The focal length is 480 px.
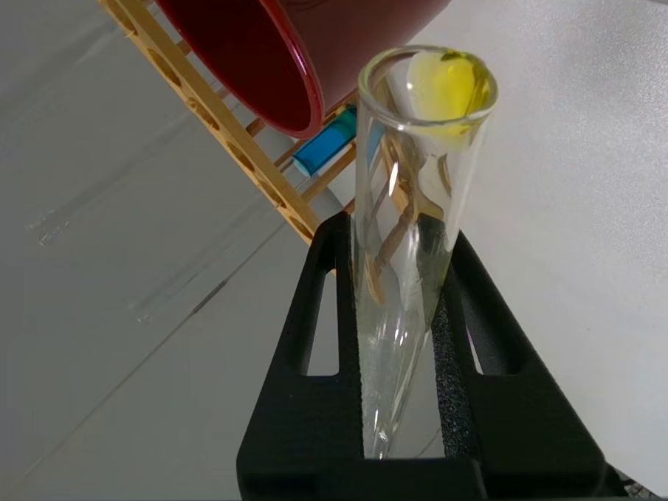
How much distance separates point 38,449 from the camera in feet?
1.583

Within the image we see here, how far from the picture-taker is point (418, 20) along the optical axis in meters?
0.141

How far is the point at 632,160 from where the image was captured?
18.2cm

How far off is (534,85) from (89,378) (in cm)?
48.0

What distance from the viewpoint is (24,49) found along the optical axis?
1.252ft

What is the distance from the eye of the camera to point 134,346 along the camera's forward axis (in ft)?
1.623

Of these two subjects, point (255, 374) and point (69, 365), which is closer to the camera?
point (69, 365)

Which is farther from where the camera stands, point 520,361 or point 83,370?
point 83,370

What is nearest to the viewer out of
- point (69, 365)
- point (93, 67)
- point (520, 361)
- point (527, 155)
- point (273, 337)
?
point (520, 361)

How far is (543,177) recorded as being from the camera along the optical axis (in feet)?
0.766

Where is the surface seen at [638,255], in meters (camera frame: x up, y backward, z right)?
(-0.002, -0.223, 0.146)

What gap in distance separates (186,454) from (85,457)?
0.338 ft

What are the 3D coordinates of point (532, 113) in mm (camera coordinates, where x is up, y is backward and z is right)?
(60, -205, 87)

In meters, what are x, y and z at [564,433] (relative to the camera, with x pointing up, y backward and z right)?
(-0.027, -0.069, 0.034)

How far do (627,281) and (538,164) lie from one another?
0.266ft

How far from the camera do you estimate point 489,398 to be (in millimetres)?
75

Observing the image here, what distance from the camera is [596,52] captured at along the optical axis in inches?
6.26

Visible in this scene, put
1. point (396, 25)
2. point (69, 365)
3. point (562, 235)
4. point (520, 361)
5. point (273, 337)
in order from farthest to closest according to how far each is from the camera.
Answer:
point (273, 337)
point (69, 365)
point (562, 235)
point (396, 25)
point (520, 361)

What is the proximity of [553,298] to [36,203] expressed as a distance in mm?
427

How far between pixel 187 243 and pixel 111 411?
193mm

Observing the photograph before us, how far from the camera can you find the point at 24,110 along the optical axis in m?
0.394

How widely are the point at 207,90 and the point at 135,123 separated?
230 millimetres

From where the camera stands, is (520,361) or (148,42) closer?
(520,361)
